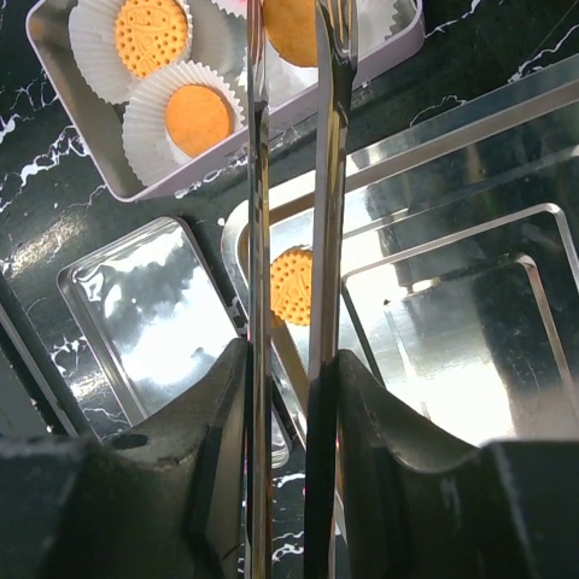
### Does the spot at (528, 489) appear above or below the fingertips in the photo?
Below.

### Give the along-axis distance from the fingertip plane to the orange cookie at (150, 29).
213 millimeters.

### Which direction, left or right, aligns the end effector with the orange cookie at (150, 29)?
Left.

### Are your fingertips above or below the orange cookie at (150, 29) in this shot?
Below.

